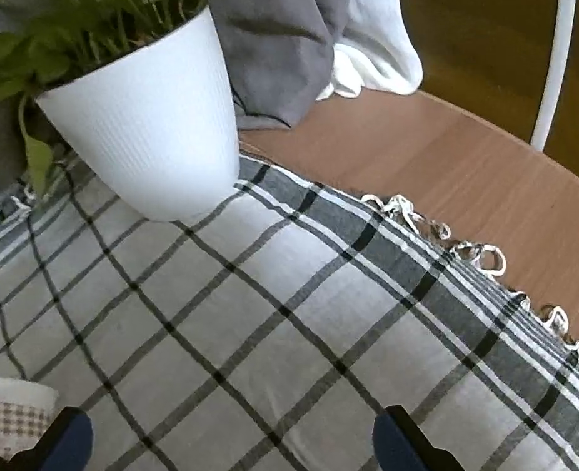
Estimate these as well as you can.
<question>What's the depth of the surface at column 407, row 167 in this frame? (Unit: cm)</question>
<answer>32.2</answer>
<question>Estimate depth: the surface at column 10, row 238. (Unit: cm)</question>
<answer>33.3</answer>
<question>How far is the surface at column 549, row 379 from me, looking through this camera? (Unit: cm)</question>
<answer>18.6</answer>
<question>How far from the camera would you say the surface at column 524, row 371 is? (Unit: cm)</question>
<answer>19.3</answer>
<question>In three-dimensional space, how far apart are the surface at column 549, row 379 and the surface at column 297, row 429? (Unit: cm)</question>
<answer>16.2</answer>
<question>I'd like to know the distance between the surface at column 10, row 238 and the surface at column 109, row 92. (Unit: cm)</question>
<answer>24.9</answer>
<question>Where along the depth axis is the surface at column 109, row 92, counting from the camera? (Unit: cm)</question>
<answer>19.7</answer>
